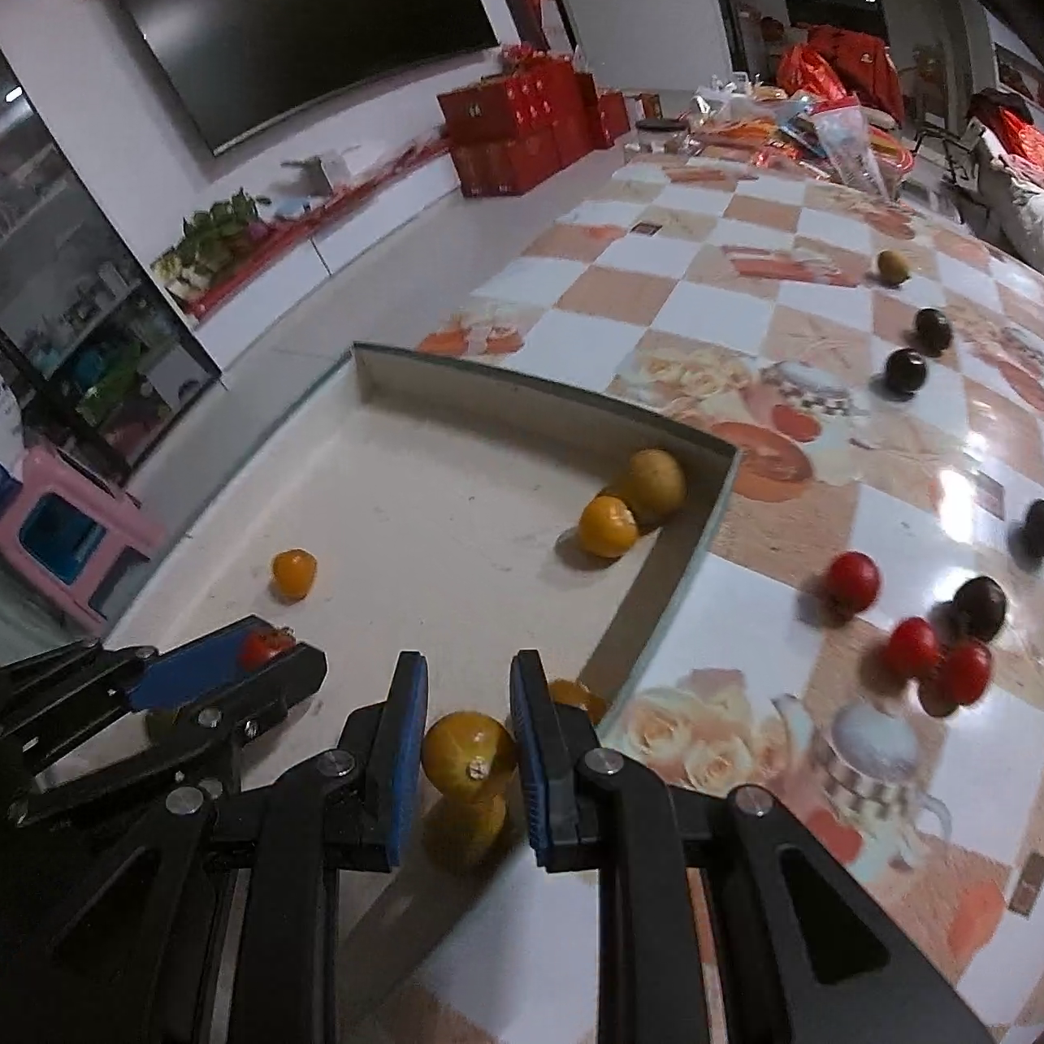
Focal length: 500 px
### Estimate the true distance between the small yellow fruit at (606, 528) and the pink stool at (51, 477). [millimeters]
The small yellow fruit at (606, 528) and the pink stool at (51, 477) are 1276 mm apart.

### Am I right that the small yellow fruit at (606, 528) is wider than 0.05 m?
No.

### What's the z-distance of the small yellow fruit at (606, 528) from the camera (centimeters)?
In this image, the depth of the small yellow fruit at (606, 528) is roughly 16.8 cm.

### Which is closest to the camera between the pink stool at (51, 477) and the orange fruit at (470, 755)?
Comparing the pink stool at (51, 477) and the orange fruit at (470, 755), the smaller distance from the camera belongs to the orange fruit.

